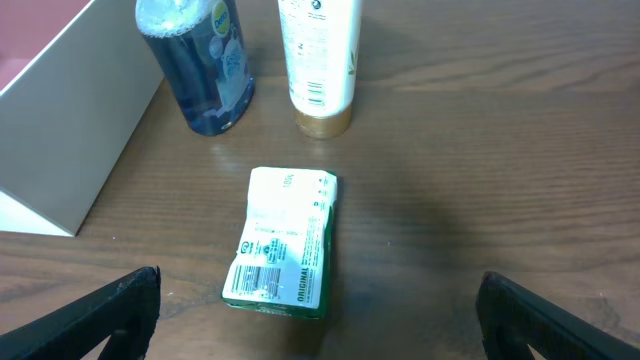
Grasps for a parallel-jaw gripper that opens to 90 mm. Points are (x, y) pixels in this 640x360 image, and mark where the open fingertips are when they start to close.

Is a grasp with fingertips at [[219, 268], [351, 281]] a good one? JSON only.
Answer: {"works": true}

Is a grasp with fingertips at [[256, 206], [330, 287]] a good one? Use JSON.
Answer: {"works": false, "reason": "too_narrow"}

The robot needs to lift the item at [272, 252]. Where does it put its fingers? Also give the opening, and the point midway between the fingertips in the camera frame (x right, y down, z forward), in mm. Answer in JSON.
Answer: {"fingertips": [[233, 239], [349, 249]], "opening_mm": 74, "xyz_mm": [-17, 41, 205]}

